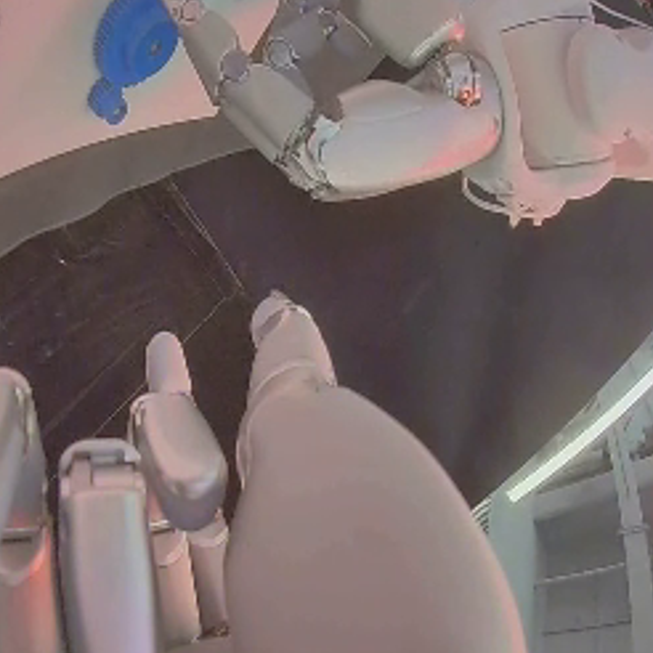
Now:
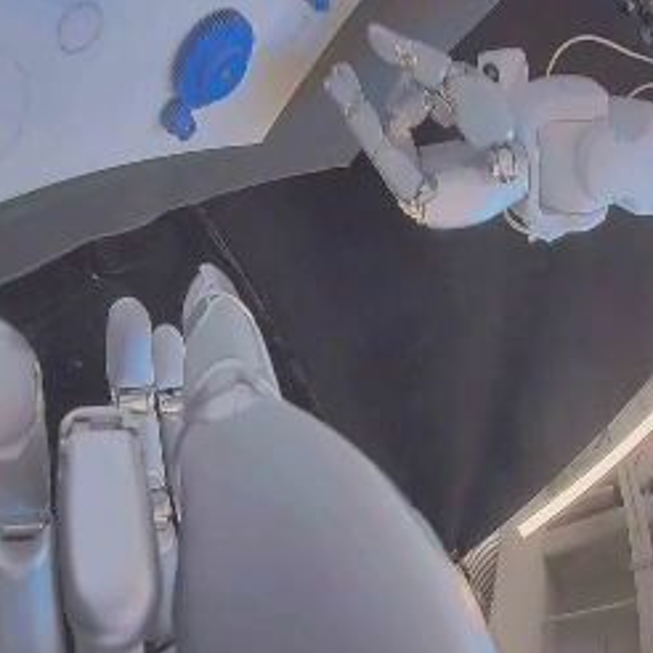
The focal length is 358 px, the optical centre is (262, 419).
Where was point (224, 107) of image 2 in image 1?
[158, 82]
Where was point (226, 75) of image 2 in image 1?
[155, 48]
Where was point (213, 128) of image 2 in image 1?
[148, 107]
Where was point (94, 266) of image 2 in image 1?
[60, 251]
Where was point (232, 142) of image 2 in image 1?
[179, 117]
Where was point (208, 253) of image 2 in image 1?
[183, 230]
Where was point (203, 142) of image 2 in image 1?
[139, 122]
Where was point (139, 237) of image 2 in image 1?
[109, 217]
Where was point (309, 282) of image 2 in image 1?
[286, 252]
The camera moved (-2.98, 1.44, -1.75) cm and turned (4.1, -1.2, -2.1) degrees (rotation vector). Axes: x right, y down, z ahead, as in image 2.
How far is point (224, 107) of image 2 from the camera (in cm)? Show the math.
Match in image 1: (158, 82)
Lens distortion: too large to triangulate
Depth ≈ 25.1 cm
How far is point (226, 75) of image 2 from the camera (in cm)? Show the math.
Match in image 1: (155, 48)
Lens distortion: too large to triangulate
Depth ≈ 19.2 cm
